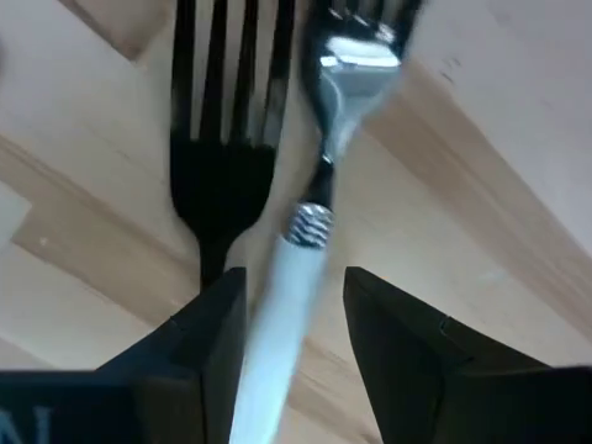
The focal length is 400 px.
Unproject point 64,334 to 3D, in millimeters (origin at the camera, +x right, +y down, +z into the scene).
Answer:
(-68, 33, 113)

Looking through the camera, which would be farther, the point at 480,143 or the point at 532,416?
the point at 480,143

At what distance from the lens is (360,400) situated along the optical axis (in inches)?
5.31

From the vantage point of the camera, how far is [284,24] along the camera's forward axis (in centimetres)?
8.9

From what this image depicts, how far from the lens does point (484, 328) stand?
0.421 feet

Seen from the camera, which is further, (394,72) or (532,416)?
(394,72)

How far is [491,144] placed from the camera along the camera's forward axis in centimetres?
10.5

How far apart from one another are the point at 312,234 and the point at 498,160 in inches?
2.03

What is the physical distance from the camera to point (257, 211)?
105 mm

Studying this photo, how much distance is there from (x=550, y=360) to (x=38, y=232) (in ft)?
0.524

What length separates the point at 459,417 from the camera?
0.061 meters

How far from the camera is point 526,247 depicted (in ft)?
0.389

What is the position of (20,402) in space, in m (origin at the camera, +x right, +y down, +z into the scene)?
(-0.023, 0.015, 0.031)

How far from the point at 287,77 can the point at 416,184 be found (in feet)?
0.141

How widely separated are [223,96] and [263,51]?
14 millimetres

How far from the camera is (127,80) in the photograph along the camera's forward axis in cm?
8.9

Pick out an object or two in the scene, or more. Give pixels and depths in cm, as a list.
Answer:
- pale-handled fork (294,284): 11.0 cm
- black fork (220,185): 10.1 cm
